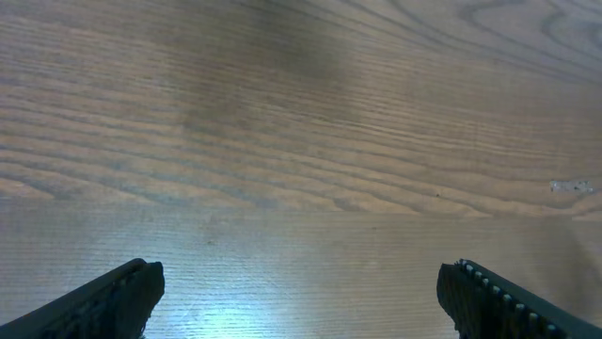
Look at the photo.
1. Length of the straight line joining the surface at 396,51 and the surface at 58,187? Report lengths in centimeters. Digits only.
34.8
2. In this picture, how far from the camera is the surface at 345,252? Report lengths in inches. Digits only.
12.3
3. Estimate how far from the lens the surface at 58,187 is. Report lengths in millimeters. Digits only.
243
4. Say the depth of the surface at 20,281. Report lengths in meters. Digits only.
0.233
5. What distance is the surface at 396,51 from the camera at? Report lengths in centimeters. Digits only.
34.0
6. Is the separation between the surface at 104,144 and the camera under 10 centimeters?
No.
